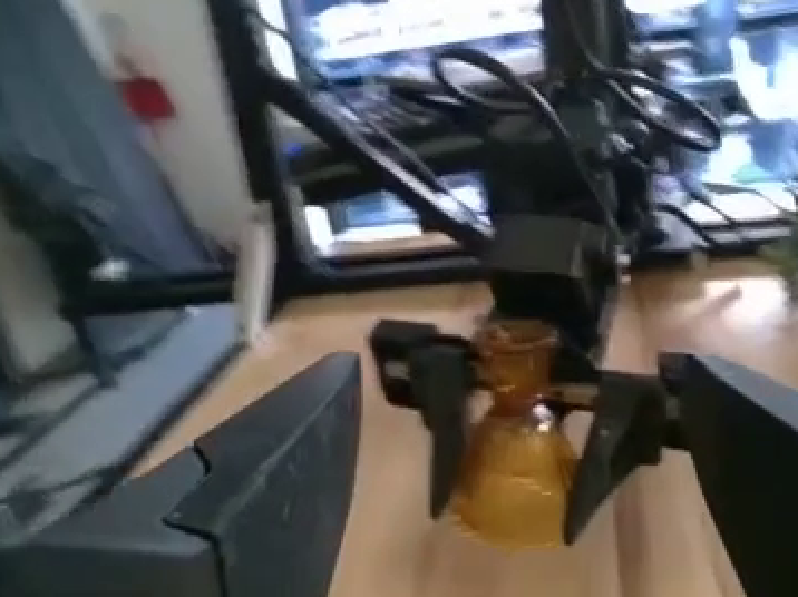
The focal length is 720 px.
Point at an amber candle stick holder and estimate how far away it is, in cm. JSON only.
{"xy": [520, 464], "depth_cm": 32.6}
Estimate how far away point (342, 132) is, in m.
0.73
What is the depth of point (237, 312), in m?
0.71
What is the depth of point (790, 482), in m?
0.08
